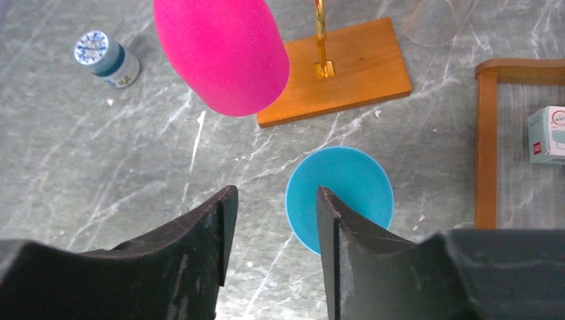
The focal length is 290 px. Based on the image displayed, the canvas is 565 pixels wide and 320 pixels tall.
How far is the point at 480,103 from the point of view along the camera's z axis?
1.158ft

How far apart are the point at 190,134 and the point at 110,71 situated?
0.162 metres

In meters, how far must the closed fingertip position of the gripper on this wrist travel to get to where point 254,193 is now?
0.258

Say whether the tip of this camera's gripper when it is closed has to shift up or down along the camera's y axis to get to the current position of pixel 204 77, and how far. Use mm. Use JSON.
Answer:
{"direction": "up", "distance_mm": 70}

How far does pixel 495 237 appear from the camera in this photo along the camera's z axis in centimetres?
3.5

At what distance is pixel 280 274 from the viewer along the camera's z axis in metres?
0.369

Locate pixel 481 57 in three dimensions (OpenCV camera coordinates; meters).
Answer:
(0.265, -0.138, 0.391)

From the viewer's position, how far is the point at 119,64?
0.452m

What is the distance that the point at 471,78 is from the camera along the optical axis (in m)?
0.387

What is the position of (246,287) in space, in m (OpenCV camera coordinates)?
(-0.054, 0.167, 0.373)

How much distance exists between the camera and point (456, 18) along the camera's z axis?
0.377 meters

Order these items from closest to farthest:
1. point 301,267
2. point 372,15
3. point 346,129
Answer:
1. point 301,267
2. point 346,129
3. point 372,15

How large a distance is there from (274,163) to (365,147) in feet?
0.413

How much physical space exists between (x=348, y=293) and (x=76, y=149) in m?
0.546

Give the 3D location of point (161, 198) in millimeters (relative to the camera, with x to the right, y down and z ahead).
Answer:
(-187, 59, 427)

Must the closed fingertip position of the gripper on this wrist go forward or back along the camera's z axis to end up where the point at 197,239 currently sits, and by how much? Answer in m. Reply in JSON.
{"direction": "back", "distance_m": 0.059}

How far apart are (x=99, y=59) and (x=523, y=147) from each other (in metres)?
0.588

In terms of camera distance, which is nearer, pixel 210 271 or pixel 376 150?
pixel 210 271

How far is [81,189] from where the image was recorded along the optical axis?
0.456 meters

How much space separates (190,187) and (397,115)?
0.309 m

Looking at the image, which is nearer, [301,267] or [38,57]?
[301,267]

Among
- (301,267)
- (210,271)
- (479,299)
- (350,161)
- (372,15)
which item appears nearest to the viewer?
(479,299)

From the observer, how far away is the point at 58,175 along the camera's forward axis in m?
0.472

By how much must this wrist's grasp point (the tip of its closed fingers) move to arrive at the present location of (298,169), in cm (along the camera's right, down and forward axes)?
(1.4, -1.0, 8.1)

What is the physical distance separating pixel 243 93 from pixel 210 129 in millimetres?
254

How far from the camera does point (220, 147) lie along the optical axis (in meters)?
0.430
